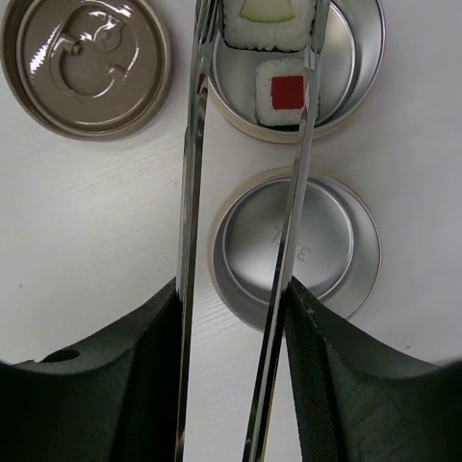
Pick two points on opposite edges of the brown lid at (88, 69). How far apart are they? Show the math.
True size ≈ 11.3 cm
Edges: (5, 69), (169, 69)
Size in pixels = 169 - 5 = 164 px
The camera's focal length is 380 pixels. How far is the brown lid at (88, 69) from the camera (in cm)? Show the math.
Depth = focal length * true size / size in pixels = 380 * 11.3 / 164 = 26.2 cm
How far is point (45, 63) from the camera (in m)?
0.262
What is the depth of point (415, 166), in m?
0.281
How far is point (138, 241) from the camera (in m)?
0.291
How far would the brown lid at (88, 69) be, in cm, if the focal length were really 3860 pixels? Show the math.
Depth = focal length * true size / size in pixels = 3860 * 11.3 / 164 = 266.0 cm
